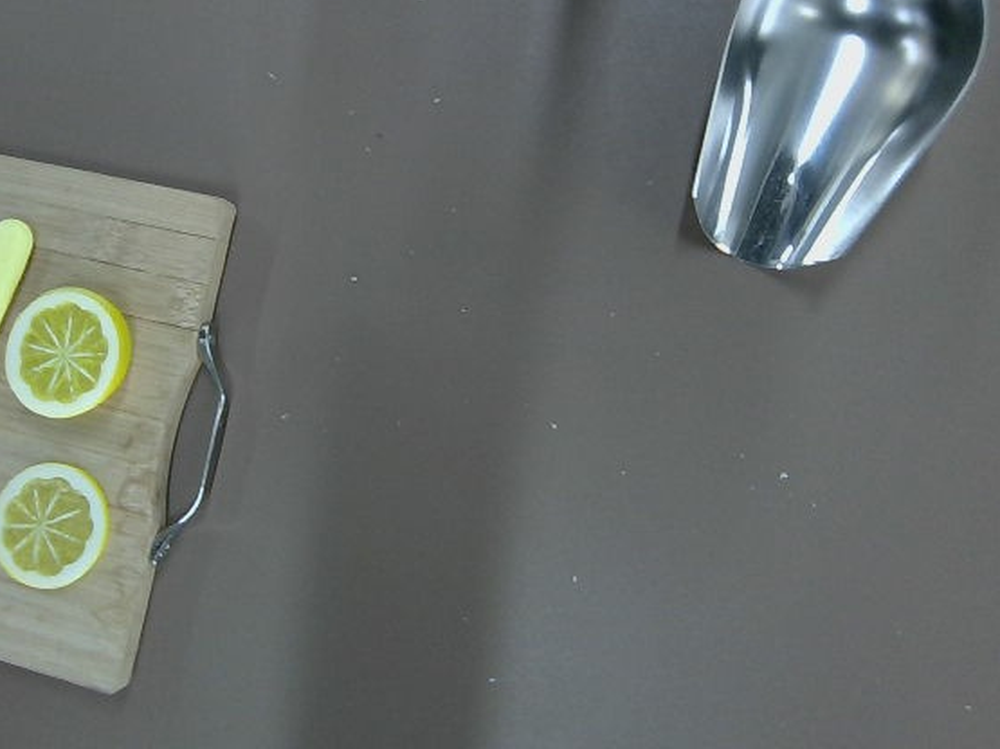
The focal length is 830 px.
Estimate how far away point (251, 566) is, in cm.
40.1
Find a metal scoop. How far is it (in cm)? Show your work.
Position in the image: (854, 45)
Edges: (736, 19), (943, 123)
Apparent span = √((943 - 736)² + (123 - 19)²) = 232 px
Real span ≈ 9.5 cm
Distance from the camera = focal length × real span / apparent span = 830 × 9.5 / 232 = 34.0 cm
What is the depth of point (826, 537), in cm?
36.7
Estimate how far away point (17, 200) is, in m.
0.416
